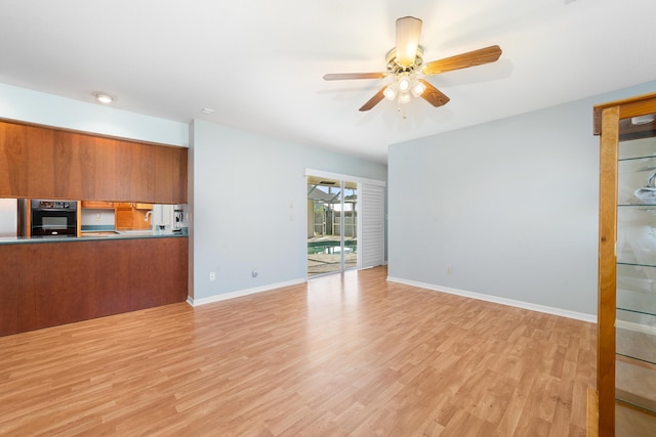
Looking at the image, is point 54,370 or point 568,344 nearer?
point 54,370

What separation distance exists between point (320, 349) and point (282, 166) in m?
3.11

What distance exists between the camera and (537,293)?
329 centimetres

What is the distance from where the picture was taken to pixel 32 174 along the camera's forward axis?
285 centimetres

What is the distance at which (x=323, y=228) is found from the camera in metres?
7.53

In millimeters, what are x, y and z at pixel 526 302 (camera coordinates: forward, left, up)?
(3373, -2607, -1105)

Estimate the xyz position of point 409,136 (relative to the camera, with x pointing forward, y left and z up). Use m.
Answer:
(4.38, -1.39, 1.40)

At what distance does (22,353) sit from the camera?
2301 mm

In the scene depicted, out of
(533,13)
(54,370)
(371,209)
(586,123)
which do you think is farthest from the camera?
(371,209)

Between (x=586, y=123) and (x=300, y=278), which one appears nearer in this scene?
(x=586, y=123)

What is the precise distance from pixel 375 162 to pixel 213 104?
4103 mm

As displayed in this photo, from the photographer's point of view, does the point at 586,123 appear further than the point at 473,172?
No

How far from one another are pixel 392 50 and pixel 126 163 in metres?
3.53

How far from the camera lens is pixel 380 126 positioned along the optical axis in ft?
12.6

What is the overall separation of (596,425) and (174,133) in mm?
4791

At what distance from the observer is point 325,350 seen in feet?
7.70

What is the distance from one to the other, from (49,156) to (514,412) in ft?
16.2

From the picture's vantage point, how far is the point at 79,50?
208cm

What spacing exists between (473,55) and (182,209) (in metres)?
4.07

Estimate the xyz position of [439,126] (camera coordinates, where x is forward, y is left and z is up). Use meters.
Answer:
(3.88, -1.68, 1.39)

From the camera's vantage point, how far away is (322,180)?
581 centimetres

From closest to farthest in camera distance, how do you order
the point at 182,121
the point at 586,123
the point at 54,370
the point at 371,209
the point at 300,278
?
1. the point at 54,370
2. the point at 586,123
3. the point at 182,121
4. the point at 300,278
5. the point at 371,209

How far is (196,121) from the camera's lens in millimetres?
3559
